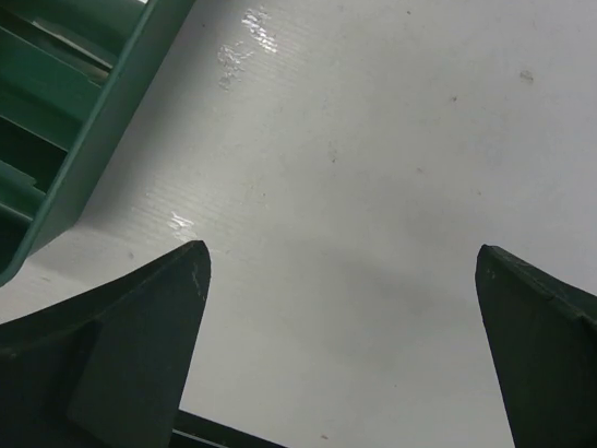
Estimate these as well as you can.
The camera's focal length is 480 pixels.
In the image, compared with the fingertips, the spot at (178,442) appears lower.
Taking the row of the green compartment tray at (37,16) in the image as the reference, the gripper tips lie below it.
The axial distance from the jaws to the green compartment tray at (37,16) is 0.184 meters.
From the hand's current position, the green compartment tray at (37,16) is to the left.
